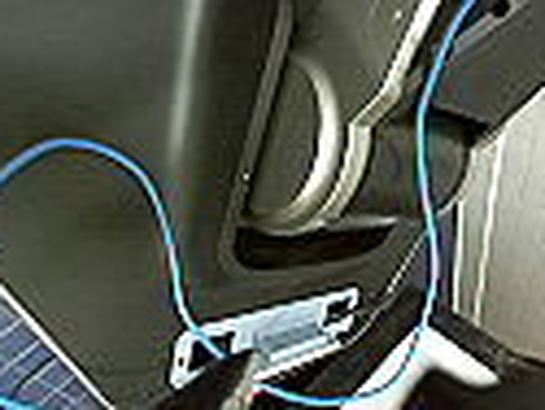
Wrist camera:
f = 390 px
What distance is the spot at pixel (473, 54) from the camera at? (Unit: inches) From where the picture was taken, the spot at pixel (473, 54) is about 7.5 inches away.
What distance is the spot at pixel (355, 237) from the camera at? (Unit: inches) From where the picture was taken, the spot at pixel (355, 237) is about 15.6 inches away.
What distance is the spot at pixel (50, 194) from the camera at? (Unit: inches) From where the picture was taken, the spot at pixel (50, 194) is about 8.3 inches away.
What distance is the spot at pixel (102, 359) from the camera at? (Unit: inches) From where the picture was taken, the spot at pixel (102, 359) is about 10.4 inches away.
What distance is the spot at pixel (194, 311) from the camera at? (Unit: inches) From where the picture was taken, the spot at pixel (194, 311) is about 11.7 inches away.
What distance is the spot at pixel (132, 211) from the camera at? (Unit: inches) From where the picture was taken, the spot at pixel (132, 211) is about 9.6 inches away.
